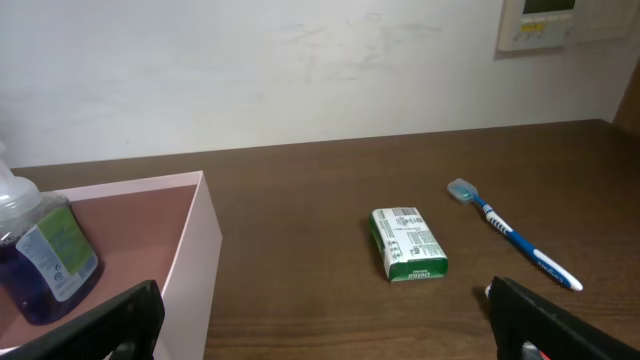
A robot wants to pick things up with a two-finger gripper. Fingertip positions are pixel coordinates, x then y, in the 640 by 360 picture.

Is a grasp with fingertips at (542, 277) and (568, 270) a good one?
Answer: No

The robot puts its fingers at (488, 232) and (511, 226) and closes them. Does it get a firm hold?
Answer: Yes

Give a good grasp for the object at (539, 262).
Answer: [[484, 236], [517, 224]]

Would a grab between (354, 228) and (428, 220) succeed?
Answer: Yes

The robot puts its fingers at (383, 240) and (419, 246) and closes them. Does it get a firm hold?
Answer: No

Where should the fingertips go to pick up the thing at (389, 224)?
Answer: [[361, 245], [439, 239]]

